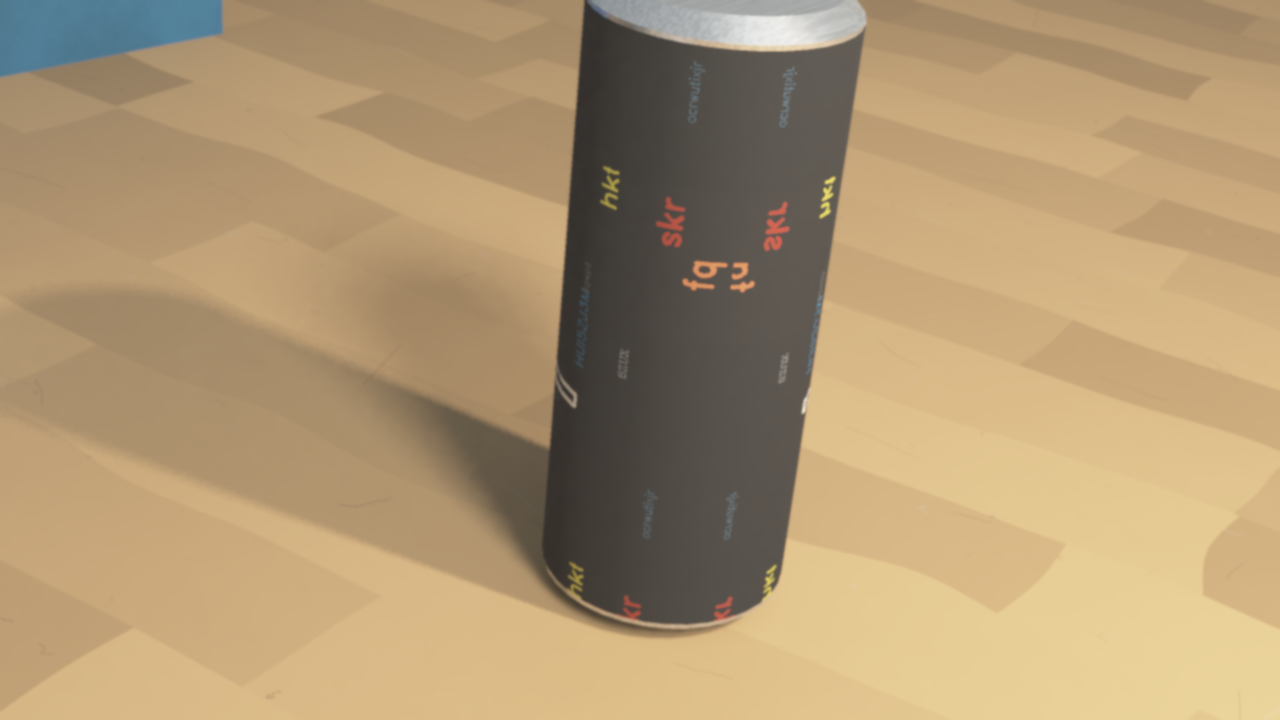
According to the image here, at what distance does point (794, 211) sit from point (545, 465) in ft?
0.405

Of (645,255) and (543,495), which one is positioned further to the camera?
(543,495)

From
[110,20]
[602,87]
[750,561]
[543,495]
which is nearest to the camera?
[602,87]

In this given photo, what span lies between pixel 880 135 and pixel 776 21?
0.352 meters

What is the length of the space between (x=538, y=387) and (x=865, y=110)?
0.267 metres

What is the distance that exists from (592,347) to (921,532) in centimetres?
11.2

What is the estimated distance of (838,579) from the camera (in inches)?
15.61

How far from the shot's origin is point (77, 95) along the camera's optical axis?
24.38 inches

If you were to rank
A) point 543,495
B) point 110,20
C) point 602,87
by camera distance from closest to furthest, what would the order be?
point 602,87 < point 543,495 < point 110,20

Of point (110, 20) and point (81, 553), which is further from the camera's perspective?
point (110, 20)

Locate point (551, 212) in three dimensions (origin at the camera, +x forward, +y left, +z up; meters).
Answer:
(0.566, 0.028, 0.047)

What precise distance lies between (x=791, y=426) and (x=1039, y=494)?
106 millimetres

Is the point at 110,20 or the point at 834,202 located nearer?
the point at 834,202

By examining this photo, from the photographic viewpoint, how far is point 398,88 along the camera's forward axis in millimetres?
655

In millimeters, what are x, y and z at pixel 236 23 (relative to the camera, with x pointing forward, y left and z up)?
(705, 161, 134)

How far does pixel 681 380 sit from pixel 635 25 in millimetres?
69

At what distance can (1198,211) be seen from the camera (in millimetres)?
618

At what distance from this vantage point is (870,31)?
0.774m

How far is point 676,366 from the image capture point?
33.9 centimetres

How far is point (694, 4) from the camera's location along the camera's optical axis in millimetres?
314

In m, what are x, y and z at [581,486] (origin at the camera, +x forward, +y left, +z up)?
(0.361, 0.012, -0.026)

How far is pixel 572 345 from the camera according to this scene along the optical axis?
1.158 ft

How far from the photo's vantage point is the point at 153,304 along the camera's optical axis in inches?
19.07
